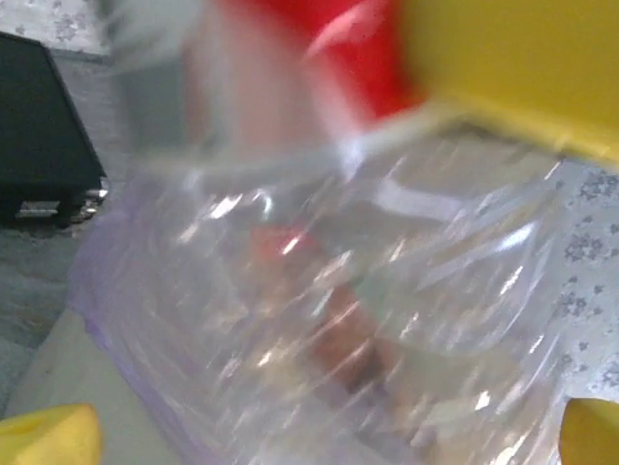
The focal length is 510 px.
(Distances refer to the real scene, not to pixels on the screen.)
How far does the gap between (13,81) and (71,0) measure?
193 mm

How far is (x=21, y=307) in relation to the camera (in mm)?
431

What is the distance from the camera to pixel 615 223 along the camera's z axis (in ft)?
2.107

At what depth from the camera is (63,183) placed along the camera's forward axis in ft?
1.490

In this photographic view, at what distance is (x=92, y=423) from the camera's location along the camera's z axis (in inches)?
3.64

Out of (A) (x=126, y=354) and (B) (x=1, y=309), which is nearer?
(A) (x=126, y=354)

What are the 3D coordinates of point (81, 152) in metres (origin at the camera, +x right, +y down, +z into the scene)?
(-0.220, -0.077, 0.492)

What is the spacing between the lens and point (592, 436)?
8.1 cm

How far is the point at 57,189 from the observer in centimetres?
45.1

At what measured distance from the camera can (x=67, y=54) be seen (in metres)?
0.669

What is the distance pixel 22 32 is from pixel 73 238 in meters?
0.296

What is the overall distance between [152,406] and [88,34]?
611 millimetres

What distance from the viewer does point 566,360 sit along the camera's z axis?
0.695 m

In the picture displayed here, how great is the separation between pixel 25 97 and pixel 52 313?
0.685 ft

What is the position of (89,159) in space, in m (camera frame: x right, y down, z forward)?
(-0.214, -0.071, 0.494)

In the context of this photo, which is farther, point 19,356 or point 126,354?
point 19,356
